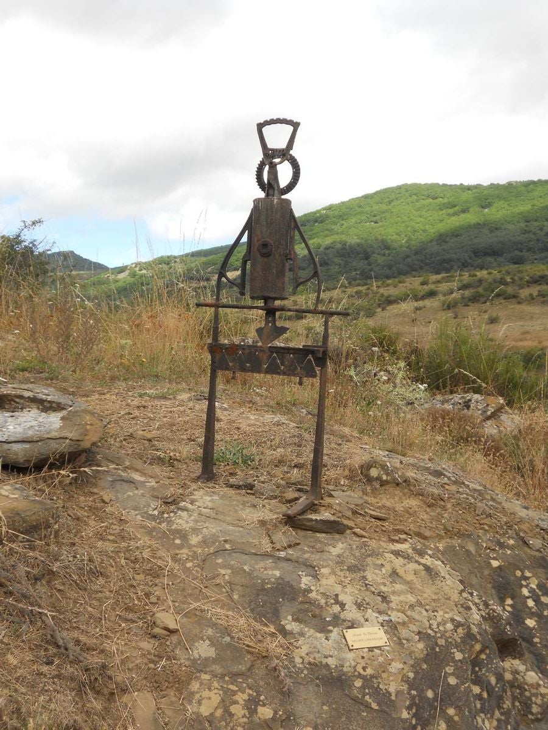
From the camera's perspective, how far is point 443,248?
115 ft

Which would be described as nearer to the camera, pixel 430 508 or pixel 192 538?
pixel 192 538

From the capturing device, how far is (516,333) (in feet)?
40.1

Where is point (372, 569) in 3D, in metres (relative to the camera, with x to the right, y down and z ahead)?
(0.45, 0.92, 2.52)

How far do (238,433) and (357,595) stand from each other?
71.0 inches

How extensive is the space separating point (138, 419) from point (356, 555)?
1.98 m

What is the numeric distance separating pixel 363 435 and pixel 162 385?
1.84 m

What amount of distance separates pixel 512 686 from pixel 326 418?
2.84m

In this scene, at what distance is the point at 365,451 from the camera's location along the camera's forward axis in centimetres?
404

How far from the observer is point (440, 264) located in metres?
30.9

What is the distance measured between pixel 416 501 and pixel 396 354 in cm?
476

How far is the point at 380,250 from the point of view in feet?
115

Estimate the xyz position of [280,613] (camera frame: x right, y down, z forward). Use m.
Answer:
(0.02, 0.97, 2.17)

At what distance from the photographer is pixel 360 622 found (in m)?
2.20

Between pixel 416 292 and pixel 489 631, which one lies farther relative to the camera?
pixel 416 292

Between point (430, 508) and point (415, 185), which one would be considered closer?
point (430, 508)

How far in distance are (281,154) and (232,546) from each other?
1.95m

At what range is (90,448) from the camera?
125 inches

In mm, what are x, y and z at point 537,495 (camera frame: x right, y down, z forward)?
(2309, 1142, 4895)

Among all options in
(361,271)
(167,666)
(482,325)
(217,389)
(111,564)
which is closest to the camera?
(167,666)

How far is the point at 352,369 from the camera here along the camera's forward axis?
6223mm

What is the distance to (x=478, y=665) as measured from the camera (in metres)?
2.23

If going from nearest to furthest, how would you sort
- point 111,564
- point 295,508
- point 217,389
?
point 111,564
point 295,508
point 217,389
